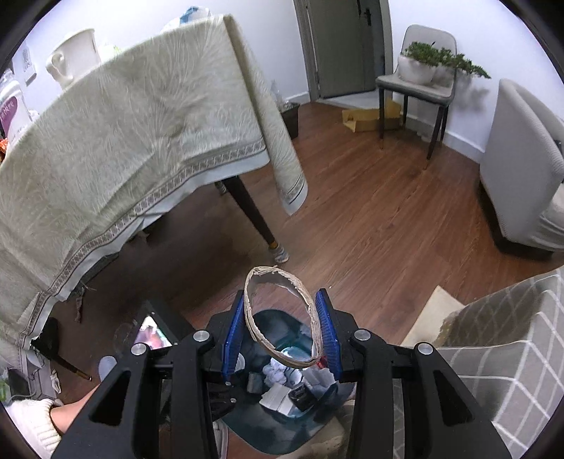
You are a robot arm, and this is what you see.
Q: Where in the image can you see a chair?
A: x=415, y=89
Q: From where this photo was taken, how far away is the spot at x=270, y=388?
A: 45.8 cm
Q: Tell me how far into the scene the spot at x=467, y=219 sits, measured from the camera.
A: 71.2 cm
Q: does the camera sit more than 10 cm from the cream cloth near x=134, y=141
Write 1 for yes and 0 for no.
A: 1
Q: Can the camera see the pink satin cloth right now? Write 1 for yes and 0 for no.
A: 0
